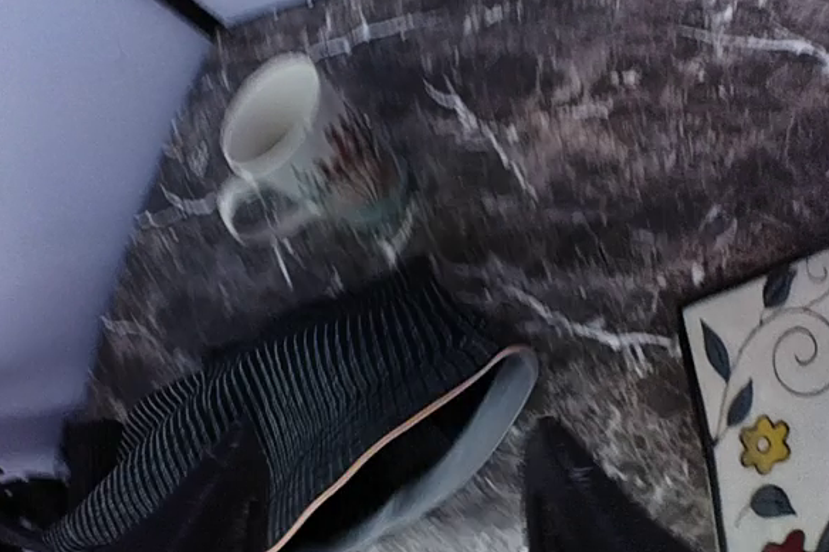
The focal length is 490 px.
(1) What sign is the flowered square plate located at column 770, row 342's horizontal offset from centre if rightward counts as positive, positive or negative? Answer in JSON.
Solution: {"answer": "positive"}
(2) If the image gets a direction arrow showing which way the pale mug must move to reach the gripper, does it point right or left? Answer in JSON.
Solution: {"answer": "right"}
